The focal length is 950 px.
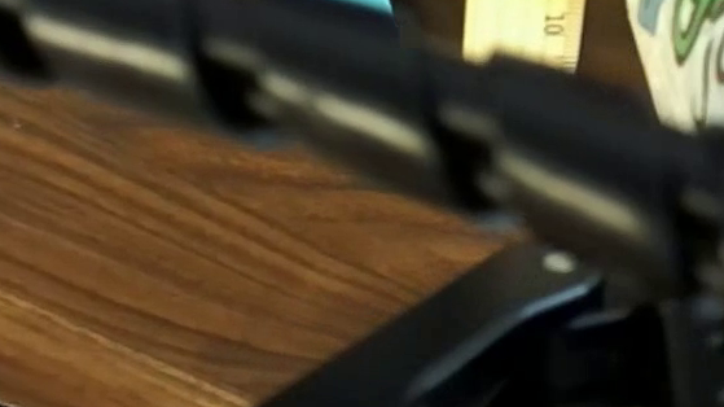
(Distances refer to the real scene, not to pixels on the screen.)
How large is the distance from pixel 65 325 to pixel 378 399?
0.760ft

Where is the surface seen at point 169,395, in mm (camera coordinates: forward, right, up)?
(329, -60, -61)

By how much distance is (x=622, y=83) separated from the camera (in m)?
0.26

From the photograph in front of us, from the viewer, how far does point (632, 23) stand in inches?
8.99

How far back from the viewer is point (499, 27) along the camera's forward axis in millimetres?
243

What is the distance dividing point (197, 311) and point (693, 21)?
0.19m

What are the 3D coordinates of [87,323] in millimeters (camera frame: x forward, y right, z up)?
(311, -81, -35)

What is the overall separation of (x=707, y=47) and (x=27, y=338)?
0.761 feet

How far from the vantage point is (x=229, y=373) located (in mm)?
322

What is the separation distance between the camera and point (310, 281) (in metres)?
0.30

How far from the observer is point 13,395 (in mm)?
329

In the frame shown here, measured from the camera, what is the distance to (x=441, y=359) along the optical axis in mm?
103

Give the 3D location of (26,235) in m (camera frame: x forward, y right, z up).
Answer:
(0.293, -0.093, -0.008)

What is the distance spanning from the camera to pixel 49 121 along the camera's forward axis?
270mm

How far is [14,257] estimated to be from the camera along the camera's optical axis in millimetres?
297
